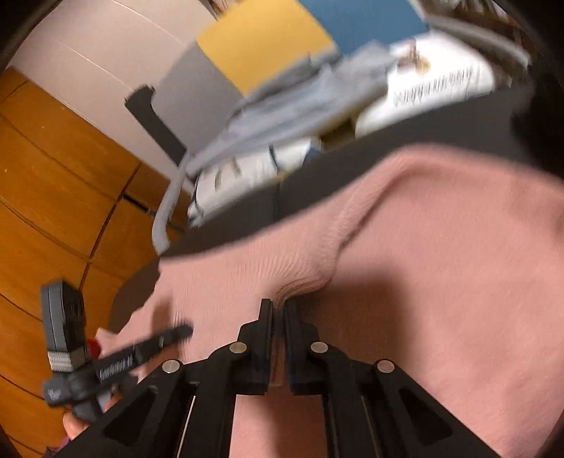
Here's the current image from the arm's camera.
[request] Work out how far the surface at <109, 175> is from the camera's viewpoint. Give it in m. Use a full sentence.
[reply] The estimated depth of the surface at <109, 175> from the camera is 0.966 m.
[request] Relative to the camera, is the surface at <253, 156> farther off than the surface at <226, 366>? Yes or no?
[reply] yes
[request] Compared with the surface at <270, 309>, is the surface at <202, 313> farther from the camera? Yes or no?
[reply] yes
[request] Compare the depth of the surface at <378, 91> and the surface at <351, 336>; which is closer to the camera? Use a full sentence.
[reply] Of the two, the surface at <378, 91> and the surface at <351, 336>, the one nearest the camera is the surface at <351, 336>.
[request] Distance of the surface at <109, 175> relative to the surface at <202, 313>? Give it in m. Use a full sentence.
[reply] The distance from the surface at <202, 313> to the surface at <109, 175> is 1.310 m.
